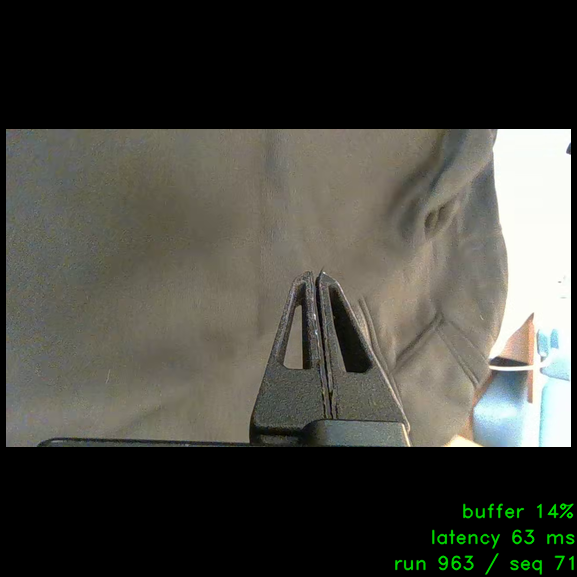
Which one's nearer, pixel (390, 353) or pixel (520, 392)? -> pixel (390, 353)
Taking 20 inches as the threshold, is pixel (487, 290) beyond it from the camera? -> no
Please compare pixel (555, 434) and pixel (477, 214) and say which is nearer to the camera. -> pixel (477, 214)
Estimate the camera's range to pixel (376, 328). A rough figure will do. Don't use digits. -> nine inches
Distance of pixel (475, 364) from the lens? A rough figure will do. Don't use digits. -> twelve inches
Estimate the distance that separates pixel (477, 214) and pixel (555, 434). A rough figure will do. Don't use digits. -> forty-nine inches
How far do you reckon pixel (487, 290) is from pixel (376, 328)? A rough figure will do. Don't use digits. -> seven inches
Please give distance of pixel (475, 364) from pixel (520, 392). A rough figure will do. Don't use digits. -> forty-two inches
